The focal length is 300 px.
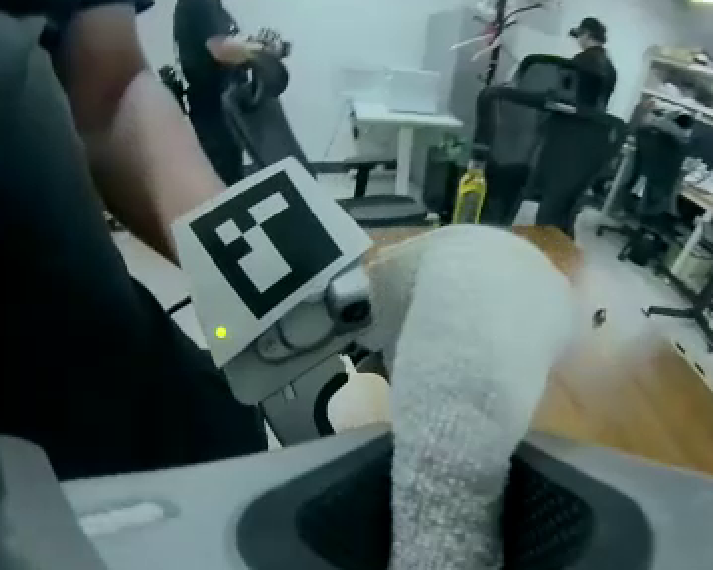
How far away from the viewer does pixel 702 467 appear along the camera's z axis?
19.6cm

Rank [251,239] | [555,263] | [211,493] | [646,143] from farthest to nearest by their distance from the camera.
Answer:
[646,143] > [555,263] > [251,239] > [211,493]

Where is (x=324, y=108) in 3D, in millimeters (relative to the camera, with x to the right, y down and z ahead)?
(-330, -1461, 2365)

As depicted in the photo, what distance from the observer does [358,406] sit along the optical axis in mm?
355

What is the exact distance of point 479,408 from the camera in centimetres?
7.1

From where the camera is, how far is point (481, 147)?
47.7cm

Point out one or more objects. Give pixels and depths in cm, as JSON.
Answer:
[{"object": "cloth", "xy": [451, 402], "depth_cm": 7.4}]

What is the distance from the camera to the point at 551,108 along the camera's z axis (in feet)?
2.237

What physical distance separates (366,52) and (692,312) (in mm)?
3106

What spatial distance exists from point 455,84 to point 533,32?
1.095 metres

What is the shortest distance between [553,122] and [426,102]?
1062 mm

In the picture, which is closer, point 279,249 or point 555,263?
point 279,249

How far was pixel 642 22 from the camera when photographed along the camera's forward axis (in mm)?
1486

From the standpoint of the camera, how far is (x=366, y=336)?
16.9 cm

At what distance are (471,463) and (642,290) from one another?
245.9cm

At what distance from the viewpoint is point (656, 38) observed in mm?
1544

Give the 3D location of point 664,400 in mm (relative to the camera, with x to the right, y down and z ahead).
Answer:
(445, 189, 283)

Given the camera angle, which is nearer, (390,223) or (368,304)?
(368,304)
